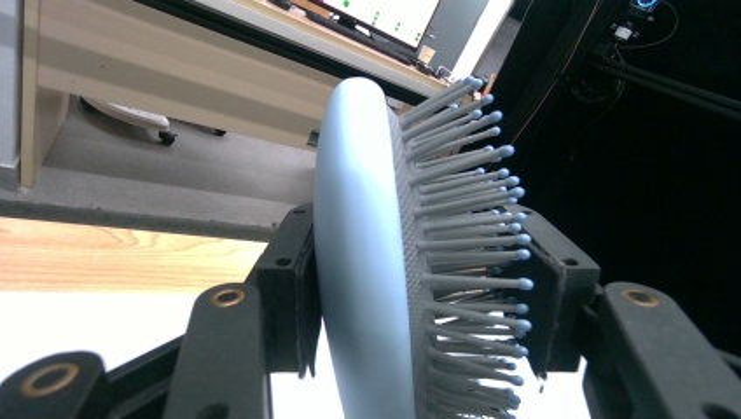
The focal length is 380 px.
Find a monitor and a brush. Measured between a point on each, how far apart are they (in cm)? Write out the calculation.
Monitor: at (397, 20), depth ≈ 157.7 cm
Brush: at (390, 323), depth ≈ 7.2 cm
Difference in the image plane ≈ 82.1 cm
Depth difference = 157.7 − 7.2 = 150.5 cm
Total distance = √(difference in the image plane² + depth difference²) = √(82.1² + 150.5²) = 171.4 cm
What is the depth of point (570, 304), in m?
0.08
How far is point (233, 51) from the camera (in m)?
1.13
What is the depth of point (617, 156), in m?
1.22
